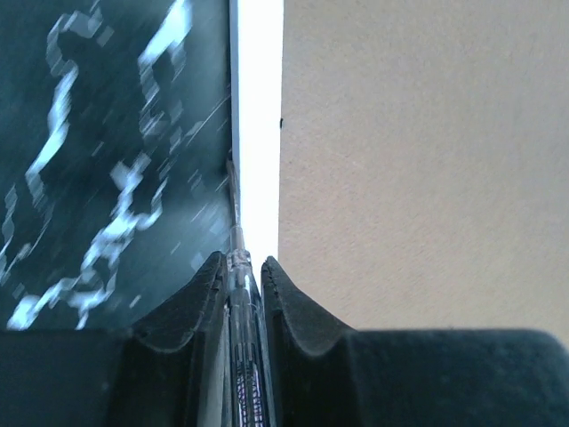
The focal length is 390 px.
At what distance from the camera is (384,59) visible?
170mm

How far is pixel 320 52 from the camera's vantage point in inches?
6.55

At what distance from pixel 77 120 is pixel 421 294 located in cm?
19.7

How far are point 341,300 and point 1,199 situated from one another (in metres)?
0.177

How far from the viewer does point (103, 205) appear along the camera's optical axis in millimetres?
181

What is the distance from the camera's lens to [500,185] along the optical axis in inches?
8.08

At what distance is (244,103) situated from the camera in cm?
17.6

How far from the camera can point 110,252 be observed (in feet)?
0.623

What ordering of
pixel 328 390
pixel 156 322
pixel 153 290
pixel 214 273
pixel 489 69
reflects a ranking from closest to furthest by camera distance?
pixel 328 390, pixel 156 322, pixel 214 273, pixel 489 69, pixel 153 290

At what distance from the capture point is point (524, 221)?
218 millimetres

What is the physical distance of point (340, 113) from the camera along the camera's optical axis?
6.89 inches

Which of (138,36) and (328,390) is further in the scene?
(138,36)

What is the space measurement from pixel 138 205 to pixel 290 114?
0.086 metres

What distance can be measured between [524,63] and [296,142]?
11.0cm

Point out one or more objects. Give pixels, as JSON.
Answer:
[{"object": "thin clear-handled screwdriver", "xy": [242, 294]}]

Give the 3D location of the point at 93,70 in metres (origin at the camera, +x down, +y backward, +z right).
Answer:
(-0.062, -0.159, -0.083)

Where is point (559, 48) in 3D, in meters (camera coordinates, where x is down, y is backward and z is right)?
(-0.076, -0.187, 0.126)

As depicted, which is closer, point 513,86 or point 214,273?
point 214,273
